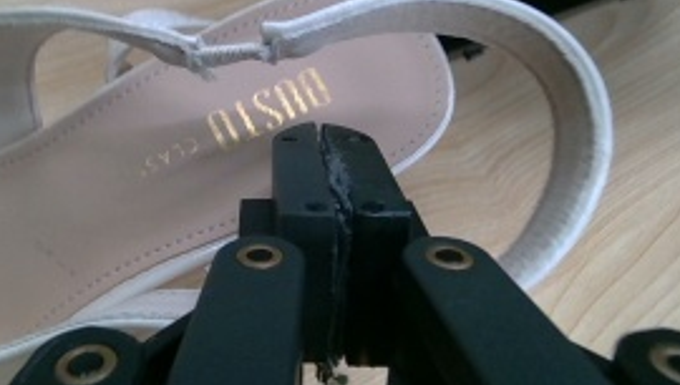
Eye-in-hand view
Measured from the camera, the closer of the point at (499, 174) and the point at (379, 237) is the point at (379, 237).
Measured from the camera, the closer of the point at (64, 182) and the point at (91, 44) is the point at (64, 182).
Measured from the camera, the closer of the point at (530, 84) and the point at (222, 333) is the point at (222, 333).
The point at (661, 207) sits 0.265 meters from the camera.
